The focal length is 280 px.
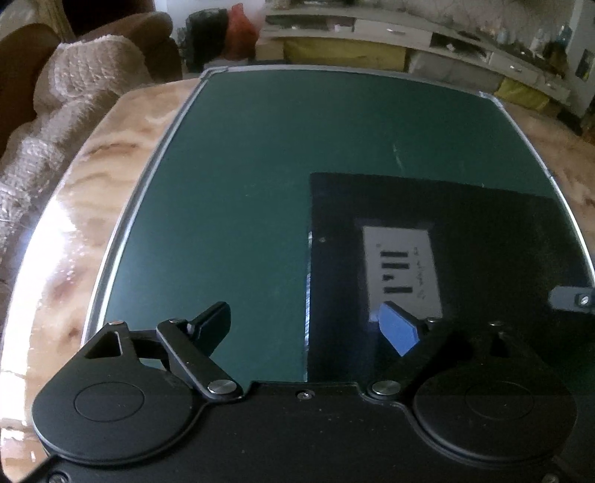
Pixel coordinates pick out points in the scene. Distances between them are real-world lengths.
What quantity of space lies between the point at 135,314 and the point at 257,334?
0.342ft

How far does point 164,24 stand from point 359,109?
3.584 feet

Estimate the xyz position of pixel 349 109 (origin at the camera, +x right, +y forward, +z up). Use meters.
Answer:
(0.060, 0.336, 0.171)

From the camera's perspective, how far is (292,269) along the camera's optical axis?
0.709 feet

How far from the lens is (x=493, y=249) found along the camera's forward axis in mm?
172

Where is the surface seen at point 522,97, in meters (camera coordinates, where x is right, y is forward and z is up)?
(1.572, 1.336, 1.020)

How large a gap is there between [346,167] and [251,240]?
125 mm

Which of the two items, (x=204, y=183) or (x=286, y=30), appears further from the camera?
(x=286, y=30)

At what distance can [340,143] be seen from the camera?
29.7 cm

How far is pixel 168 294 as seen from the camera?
0.202m

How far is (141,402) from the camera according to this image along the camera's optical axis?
48 millimetres

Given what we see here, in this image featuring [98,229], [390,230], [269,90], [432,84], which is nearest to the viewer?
[390,230]

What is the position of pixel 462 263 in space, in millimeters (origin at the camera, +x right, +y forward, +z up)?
(107, 166, -16)

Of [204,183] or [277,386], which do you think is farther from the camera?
[204,183]

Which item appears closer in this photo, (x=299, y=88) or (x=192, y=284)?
(x=192, y=284)

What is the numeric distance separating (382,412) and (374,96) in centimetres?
40.5

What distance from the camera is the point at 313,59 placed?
4.496 feet

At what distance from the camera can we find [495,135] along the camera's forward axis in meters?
0.334

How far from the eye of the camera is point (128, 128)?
0.348 meters

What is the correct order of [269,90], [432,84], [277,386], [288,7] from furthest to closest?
[288,7], [432,84], [269,90], [277,386]

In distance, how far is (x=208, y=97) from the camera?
356 mm

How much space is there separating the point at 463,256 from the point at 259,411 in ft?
0.553

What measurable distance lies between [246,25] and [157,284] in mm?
1675
